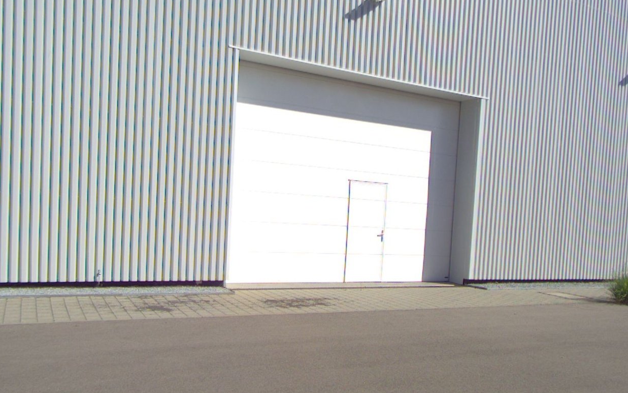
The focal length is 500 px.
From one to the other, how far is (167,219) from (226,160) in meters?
1.57

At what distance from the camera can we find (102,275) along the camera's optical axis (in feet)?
26.8

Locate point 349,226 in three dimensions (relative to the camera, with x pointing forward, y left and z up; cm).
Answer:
(1172, -79, -68)

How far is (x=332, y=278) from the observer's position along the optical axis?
11355mm

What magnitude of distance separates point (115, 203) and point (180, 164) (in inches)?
53.8

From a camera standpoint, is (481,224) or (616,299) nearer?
(616,299)

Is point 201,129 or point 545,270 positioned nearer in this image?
point 201,129

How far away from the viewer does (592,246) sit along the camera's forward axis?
15.3 m

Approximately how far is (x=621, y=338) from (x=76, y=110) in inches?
355

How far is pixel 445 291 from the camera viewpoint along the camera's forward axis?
10.7 m

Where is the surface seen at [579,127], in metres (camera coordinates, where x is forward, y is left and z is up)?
(14.93, -7.18, 1.76)

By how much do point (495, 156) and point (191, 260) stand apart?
819 centimetres

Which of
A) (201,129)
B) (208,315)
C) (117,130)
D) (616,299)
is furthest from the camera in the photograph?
(616,299)

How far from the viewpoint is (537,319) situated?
8.64 meters

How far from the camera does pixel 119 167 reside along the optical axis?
8.38m

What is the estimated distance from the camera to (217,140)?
9347mm

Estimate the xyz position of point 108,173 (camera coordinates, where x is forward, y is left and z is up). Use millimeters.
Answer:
(8324, 3541, 397)

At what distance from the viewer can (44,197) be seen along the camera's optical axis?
7725 millimetres

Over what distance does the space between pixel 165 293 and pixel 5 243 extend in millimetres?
2655

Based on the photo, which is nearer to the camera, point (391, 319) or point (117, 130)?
point (391, 319)

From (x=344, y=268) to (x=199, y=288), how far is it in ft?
13.5

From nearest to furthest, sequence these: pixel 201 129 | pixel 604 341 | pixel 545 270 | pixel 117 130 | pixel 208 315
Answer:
1. pixel 208 315
2. pixel 604 341
3. pixel 117 130
4. pixel 201 129
5. pixel 545 270

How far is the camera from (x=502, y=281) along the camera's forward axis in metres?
12.8
